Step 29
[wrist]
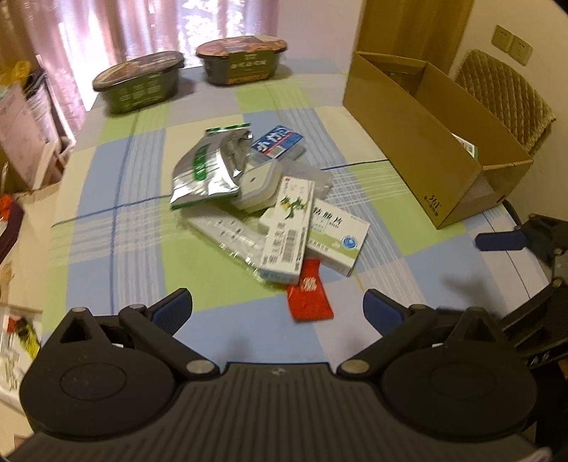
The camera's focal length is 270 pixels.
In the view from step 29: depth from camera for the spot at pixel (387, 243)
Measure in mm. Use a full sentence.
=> The distance between the camera and the spot at pixel (387, 243) comes out to 341 mm.
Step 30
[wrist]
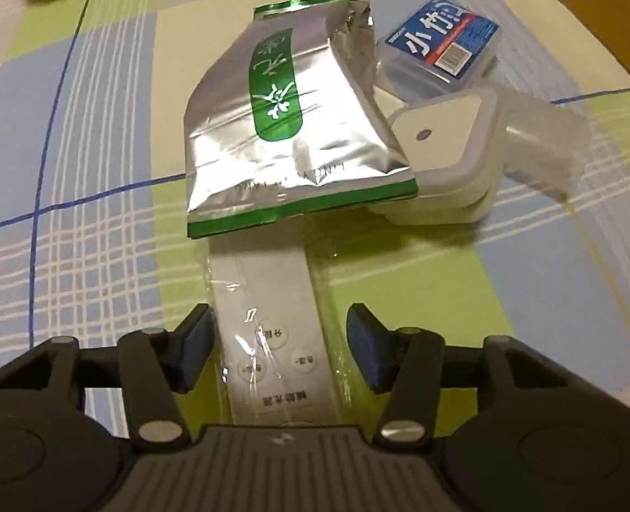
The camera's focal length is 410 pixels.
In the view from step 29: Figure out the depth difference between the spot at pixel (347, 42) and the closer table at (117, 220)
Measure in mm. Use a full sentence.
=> The distance from the camera to the spot at pixel (347, 42) exceeds that to the table at (117, 220) by 375 mm.
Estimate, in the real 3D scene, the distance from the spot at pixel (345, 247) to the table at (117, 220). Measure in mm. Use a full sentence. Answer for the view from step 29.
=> From the spot at pixel (345, 247) to the table at (117, 220) it is 307 mm.
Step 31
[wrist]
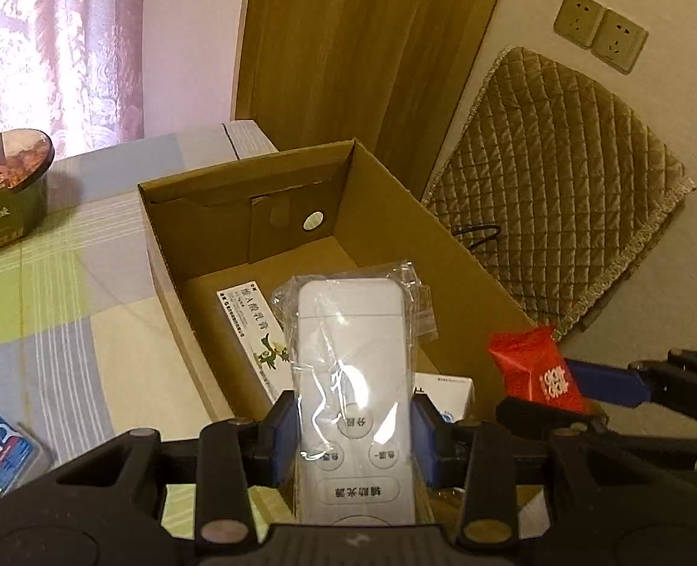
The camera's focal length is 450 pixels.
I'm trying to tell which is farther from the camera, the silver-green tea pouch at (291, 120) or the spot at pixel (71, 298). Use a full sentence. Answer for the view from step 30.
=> Of the silver-green tea pouch at (291, 120) and the spot at pixel (71, 298), the one with the larger depth is the spot at pixel (71, 298).
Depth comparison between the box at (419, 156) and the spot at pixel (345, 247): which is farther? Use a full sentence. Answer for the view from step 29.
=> Between the box at (419, 156) and the spot at pixel (345, 247), the one lying at greater depth is the box at (419, 156).
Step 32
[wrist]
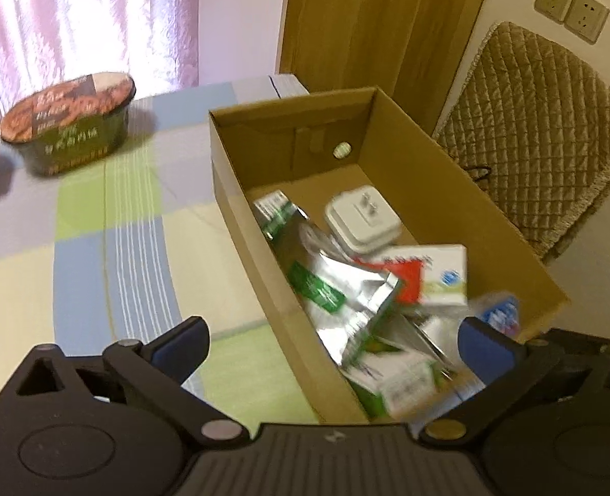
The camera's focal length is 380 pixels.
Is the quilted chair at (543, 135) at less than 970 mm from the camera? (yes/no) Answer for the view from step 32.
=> Yes
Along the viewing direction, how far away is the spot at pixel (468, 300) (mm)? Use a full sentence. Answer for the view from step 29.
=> Looking through the camera, the spot at pixel (468, 300) is about 298 mm away.
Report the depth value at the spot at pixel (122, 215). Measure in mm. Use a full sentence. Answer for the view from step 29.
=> Along the camera's viewing axis, the spot at pixel (122, 215) is 332 mm out.
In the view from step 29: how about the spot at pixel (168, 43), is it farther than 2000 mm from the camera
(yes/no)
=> No
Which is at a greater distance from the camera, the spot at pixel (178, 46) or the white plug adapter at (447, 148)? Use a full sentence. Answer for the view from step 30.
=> Between the spot at pixel (178, 46) and the white plug adapter at (447, 148), the object deeper in the scene is the spot at pixel (178, 46).
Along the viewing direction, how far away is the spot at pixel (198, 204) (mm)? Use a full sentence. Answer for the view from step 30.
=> The spot at pixel (198, 204) lies at roughly 150 mm from the camera.
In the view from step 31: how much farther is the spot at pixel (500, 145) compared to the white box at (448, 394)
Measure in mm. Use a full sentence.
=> The camera's distance to the spot at pixel (500, 145) is greater than its distance to the white box at (448, 394) by 455 mm.
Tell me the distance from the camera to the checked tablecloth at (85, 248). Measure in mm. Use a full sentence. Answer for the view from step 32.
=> From the lens, the checked tablecloth at (85, 248) is about 410 mm away.
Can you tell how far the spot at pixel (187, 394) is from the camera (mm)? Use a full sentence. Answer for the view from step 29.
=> The range from the camera to the spot at pixel (187, 394) is 51 mm.
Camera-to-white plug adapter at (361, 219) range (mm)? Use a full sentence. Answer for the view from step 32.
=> Measured from the camera, the white plug adapter at (361, 219) is 365 mm away.
